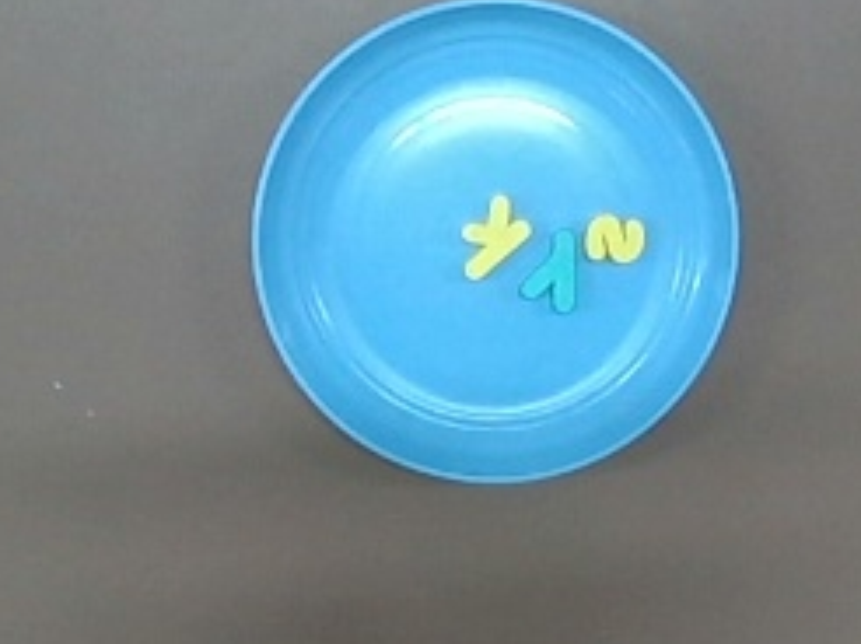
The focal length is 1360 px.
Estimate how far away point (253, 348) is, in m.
0.582
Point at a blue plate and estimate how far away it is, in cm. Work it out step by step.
Position in the image: (397, 355)
Edges: (253, 239), (740, 239)
Span in pixels = 740 - 253 = 487 px
Actual span ~ 19.9 cm
Depth = focal length * actual span / span in pixels = 1360 * 19.9 / 487 = 55.6 cm
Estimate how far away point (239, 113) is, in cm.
56.3
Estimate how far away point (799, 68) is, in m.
0.567
